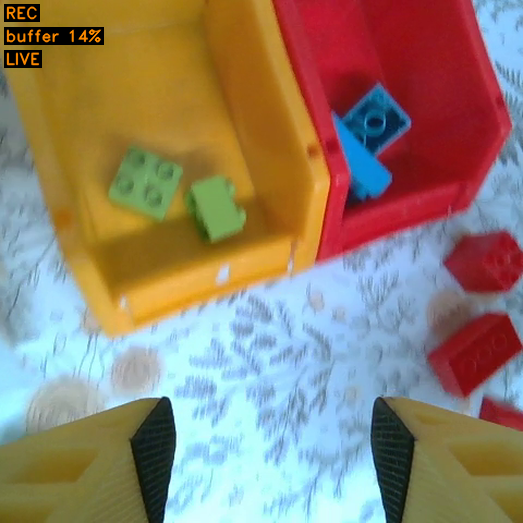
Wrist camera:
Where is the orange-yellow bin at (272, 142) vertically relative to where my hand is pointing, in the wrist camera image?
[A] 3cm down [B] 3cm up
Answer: [B] 3cm up
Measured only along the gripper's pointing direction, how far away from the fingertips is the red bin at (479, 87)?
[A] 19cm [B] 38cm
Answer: [A] 19cm
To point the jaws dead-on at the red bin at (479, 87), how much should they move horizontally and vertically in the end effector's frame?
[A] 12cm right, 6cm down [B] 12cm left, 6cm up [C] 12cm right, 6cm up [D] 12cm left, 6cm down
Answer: [C] 12cm right, 6cm up
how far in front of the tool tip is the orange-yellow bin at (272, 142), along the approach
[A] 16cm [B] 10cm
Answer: [A] 16cm
